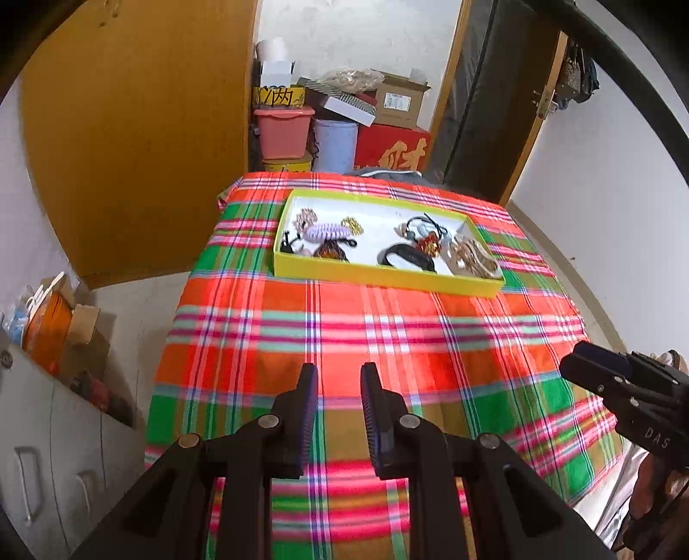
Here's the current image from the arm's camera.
[request] From the surface at (395,263), how far is the surface at (340,414)?
[reply] 194 millimeters
[request] Tell me how far it is between the surface at (324,195) and the surface at (130,346).
[reply] 811 millimeters
[request] What's the distance from my viewpoint to the surface at (324,195)?
[reply] 362 millimeters
[request] depth of the surface at (323,369)
[reply] 220 millimeters
[request] Which is further off, the surface at (130,346) or the surface at (340,414)?
[reply] the surface at (130,346)
[request] From the viewpoint of this shot, is the surface at (395,263) under 760 millimeters away?
[reply] yes
